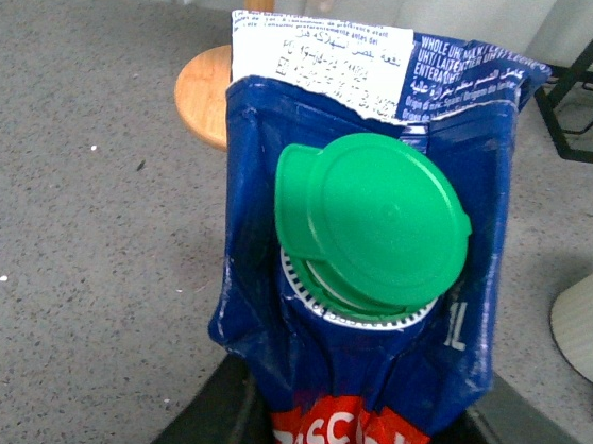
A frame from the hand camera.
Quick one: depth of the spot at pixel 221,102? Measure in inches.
13.9
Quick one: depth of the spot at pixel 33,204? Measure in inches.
11.2
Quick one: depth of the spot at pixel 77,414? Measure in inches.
8.7
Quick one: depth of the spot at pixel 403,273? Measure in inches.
2.6
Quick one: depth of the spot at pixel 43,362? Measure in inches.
9.1
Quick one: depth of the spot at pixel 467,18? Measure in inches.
18.2
